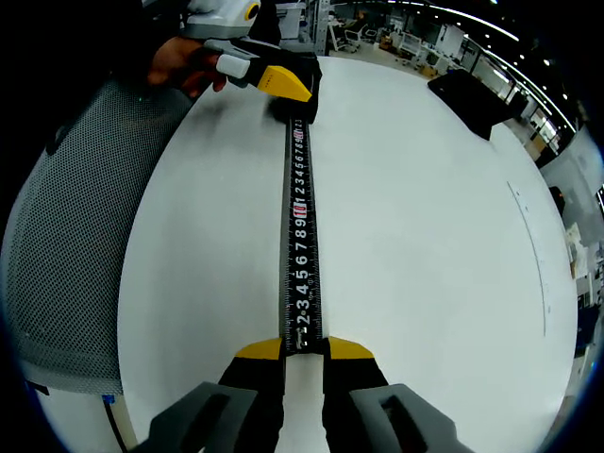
From the blade at [302, 237], how far is pixel [280, 125]? -> 0.160 meters
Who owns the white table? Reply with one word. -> Unknown
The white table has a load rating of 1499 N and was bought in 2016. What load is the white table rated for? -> 1499 N
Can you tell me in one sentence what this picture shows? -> A black tape measure blade with white numbers is stretched over a white table toward a gripper with yellow tips, with an office-like room in the background.
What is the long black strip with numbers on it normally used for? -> Measuring lengths
Depth to the blade at [302, 237], please. -> 0.136 meters
Please tell me the depth of pixel [280, 125] as seen from the camera. -> 0.214 meters
